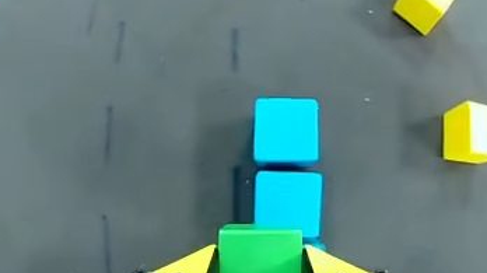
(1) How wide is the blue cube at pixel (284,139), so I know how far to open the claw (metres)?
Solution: I'd estimate 0.03 m.
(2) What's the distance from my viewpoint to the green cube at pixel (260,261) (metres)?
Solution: I'd say 0.10 m.
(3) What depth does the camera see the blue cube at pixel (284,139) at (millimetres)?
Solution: Its depth is about 137 mm.
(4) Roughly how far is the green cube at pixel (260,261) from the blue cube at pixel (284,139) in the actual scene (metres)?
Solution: Looks like 0.06 m.
